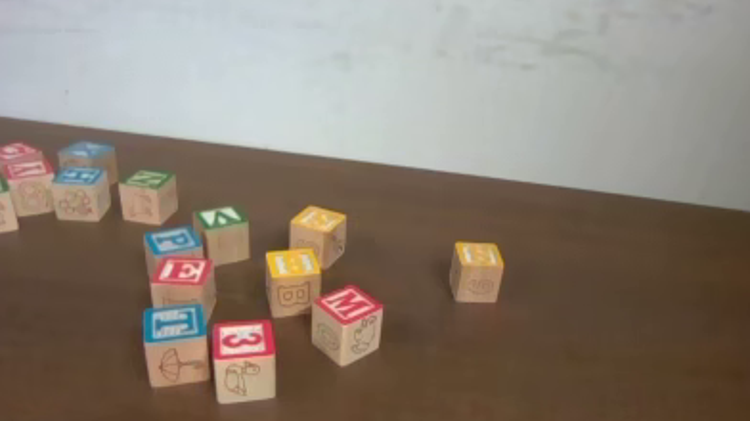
Turn the image upside down: which of the yellow-faced cube seen at (318, 224) or the red-faced cube seen at (242, 339) would now appear higher?
The red-faced cube
Suppose a fan blew on the red-faced cube seen at (242, 339) from the side that faces away from the centre of the picture. Which way would it get pushed, left or right?
Right
